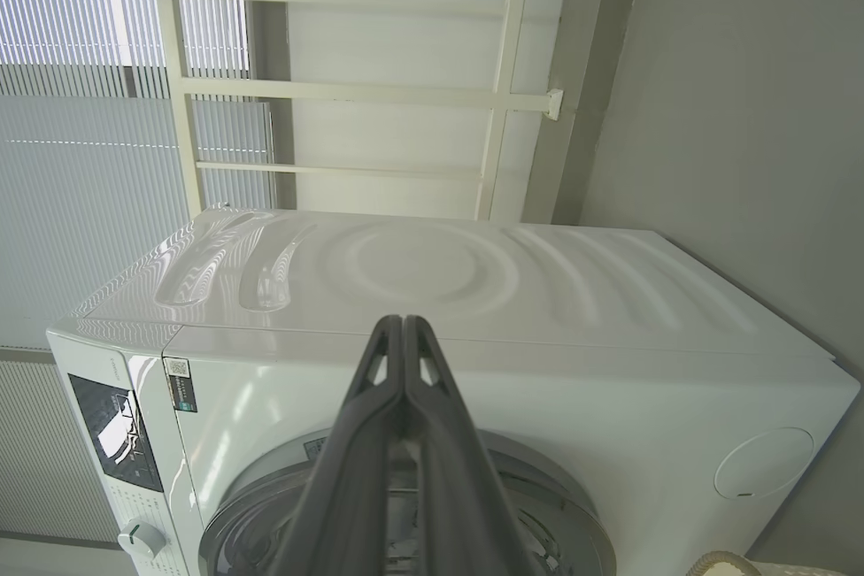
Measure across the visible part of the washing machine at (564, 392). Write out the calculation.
Actual span ~ 75.3 cm
Endpoints: (65, 392), (856, 392)
Span in the image = 856 - 65 = 791 px
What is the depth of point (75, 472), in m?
1.60
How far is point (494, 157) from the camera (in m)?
1.04
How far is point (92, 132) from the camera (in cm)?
113.6
